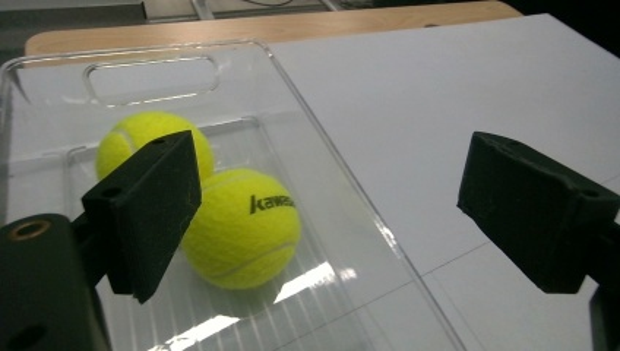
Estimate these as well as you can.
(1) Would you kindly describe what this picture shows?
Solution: Two yellow-green tennis balls sit in a clear plastic tray on a white surface, with the black jaws of a gripper at either side.
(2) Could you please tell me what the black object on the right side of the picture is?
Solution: A gripper jaw
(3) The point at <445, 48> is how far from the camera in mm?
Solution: 440
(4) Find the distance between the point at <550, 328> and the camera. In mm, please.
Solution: 217
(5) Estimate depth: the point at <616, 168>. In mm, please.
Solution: 341
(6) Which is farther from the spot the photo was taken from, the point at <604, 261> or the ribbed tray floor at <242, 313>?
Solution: ribbed tray floor at <242, 313>
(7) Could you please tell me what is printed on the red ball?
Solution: There is no red ball in view; the ball with printing is yellow-green, and its partly visible text begins with "kawa".
